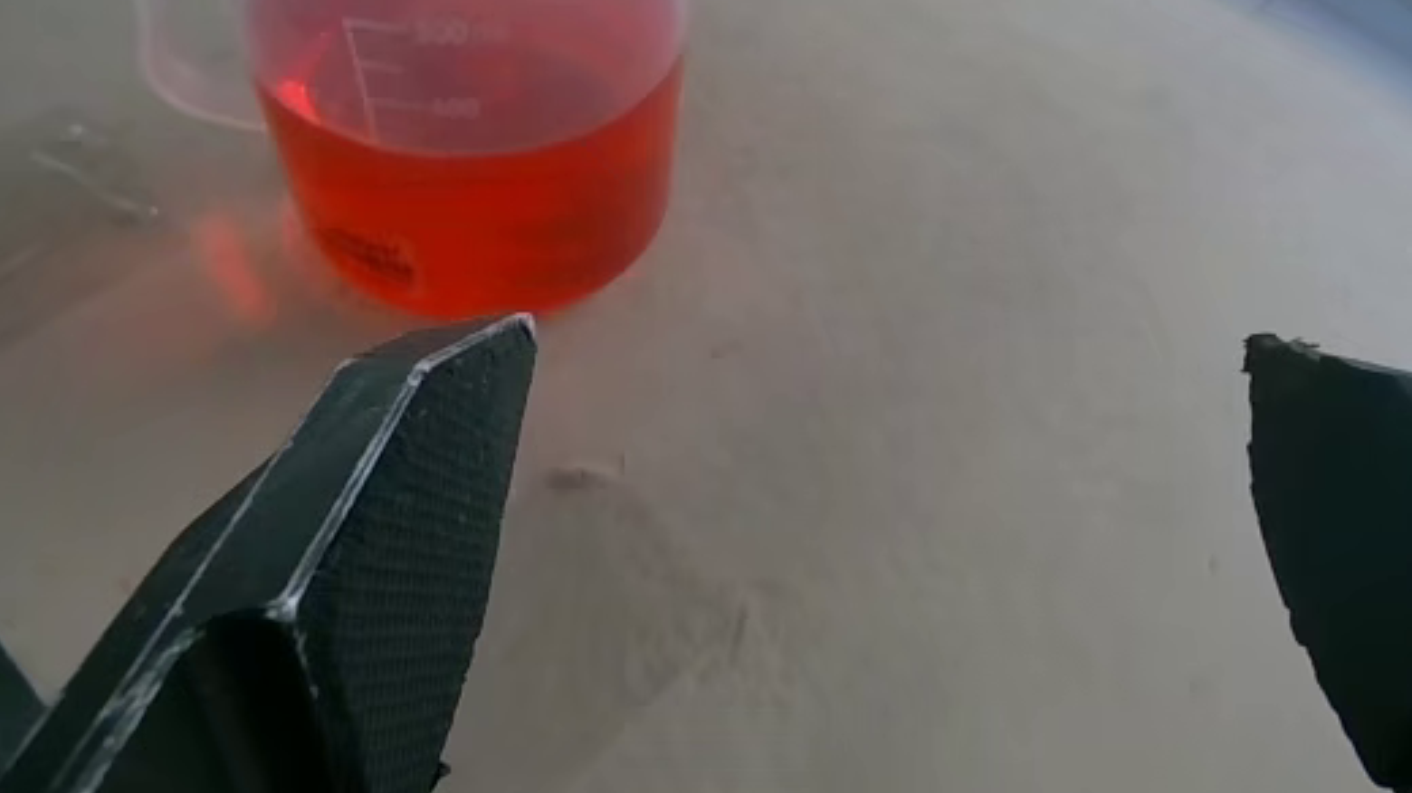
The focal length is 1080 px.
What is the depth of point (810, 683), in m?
0.176
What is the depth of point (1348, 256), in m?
0.263
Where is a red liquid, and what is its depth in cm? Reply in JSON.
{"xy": [468, 71], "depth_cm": 16.7}
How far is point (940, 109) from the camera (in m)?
0.279
